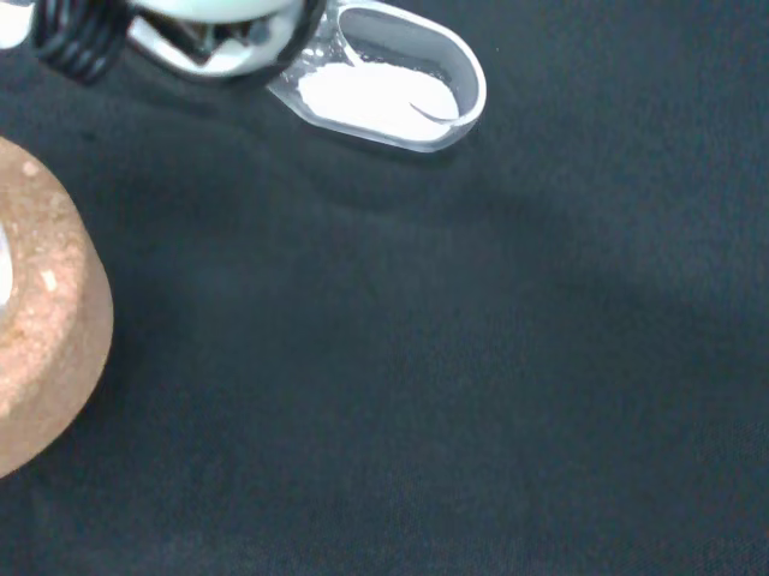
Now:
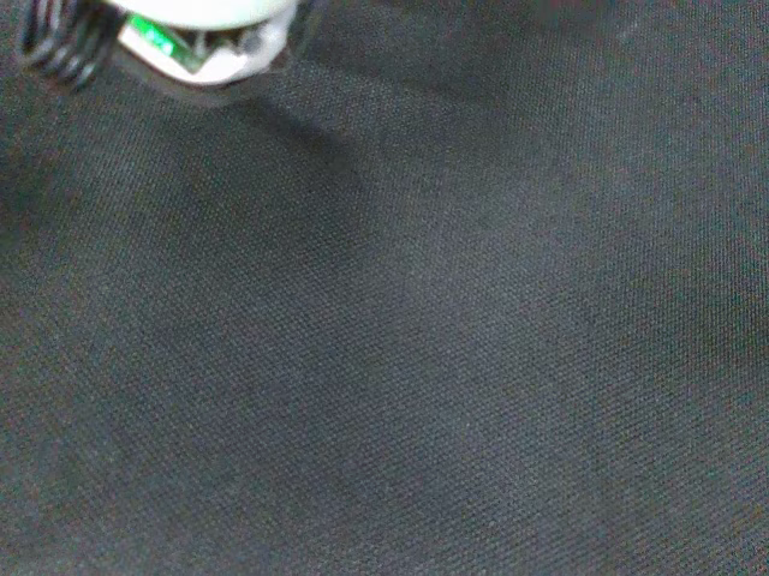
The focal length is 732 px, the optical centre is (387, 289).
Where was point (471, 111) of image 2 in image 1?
[451, 231]
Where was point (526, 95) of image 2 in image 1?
[489, 220]
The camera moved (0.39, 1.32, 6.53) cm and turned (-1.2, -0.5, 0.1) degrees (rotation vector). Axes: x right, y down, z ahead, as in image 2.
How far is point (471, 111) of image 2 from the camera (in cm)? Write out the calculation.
Match in image 1: (451, 231)
Lens distortion: small
With the camera's turn undone = (451, 231) rotated by (1.2, 0.5, -0.1) degrees = (457, 215)
Shift in y = 215 − 111 = 104 px
Pixels from centre = 215 − 289 = -74 px
Depth = (focal length × move down − pixels from centre × move ahead) ÷ shift = (732 × 1.32 − (-74) × 6.53) ÷ 104 = (966.24 − (-483.22)) ÷ 104 = 1449.46 ÷ 104 = 13.9 cm
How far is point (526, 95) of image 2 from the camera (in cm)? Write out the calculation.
Match in image 1: (489, 220)
Lens distortion: small
With the camera's turn undone = (489, 220) rotated by (1.2, 0.5, -0.1) degrees = (496, 204)
Shift in y = 204 − 95 = 109 px
Pixels from centre = 204 − 289 = -85 px
Depth = (focal length × move down − pixels from centre × move ahead) ÷ shift = (732 × 1.32 − (-85) × 6.53) ÷ 109 = (966.24 − (-555.05)) ÷ 109 = 1521.29 ÷ 109 = 14.0 cm
